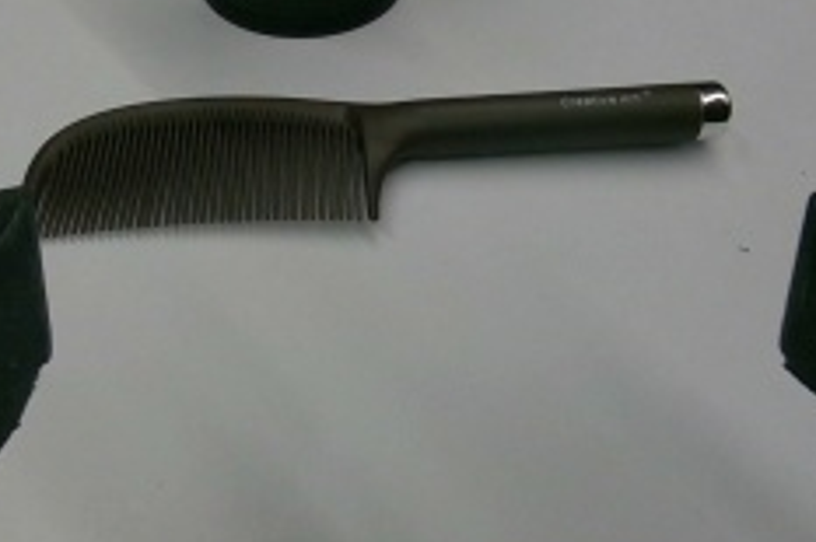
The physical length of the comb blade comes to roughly 101 mm.
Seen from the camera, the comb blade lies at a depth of 232 mm.
